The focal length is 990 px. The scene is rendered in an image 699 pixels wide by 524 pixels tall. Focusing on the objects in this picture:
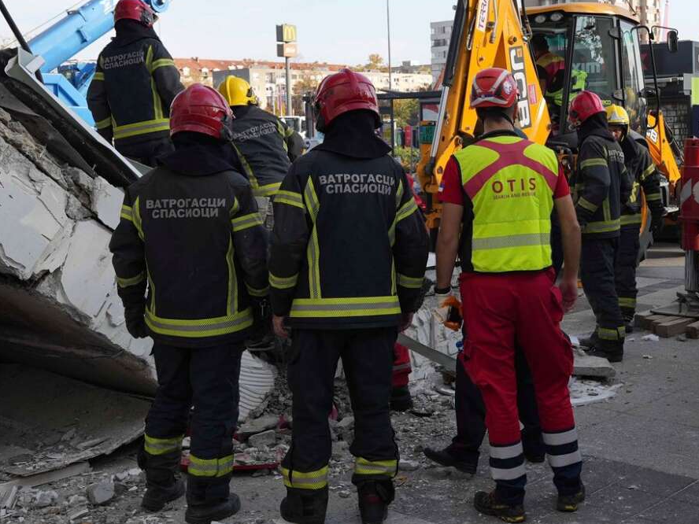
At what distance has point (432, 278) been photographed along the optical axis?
7.44 m

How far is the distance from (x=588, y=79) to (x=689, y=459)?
6173mm

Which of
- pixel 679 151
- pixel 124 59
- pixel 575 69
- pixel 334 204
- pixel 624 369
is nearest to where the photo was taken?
pixel 334 204

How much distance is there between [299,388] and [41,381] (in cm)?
251

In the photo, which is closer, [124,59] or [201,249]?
[201,249]

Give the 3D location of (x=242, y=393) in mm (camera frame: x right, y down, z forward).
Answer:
(-609, 752, 5897)

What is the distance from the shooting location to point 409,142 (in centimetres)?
2765

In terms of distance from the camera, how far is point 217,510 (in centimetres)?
462

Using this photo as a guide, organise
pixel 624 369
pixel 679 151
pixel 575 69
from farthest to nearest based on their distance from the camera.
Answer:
pixel 679 151 > pixel 575 69 > pixel 624 369

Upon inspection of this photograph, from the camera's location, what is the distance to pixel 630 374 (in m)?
7.12

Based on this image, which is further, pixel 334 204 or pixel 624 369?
pixel 624 369

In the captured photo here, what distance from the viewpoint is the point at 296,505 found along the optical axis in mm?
4473

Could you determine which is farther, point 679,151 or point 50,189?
point 679,151

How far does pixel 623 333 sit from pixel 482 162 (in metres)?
3.45

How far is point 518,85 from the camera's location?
8240 mm

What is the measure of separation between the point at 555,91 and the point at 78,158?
17.3 ft

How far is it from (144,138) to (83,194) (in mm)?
844

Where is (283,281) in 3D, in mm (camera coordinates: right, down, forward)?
(-278, 80, 4362)

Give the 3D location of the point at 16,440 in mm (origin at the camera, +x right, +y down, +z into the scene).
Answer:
(-1820, 977, 5787)

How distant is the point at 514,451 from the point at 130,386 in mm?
2391

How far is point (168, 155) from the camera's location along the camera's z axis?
180 inches

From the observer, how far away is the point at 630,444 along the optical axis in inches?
218

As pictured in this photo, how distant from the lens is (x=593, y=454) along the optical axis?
540 centimetres
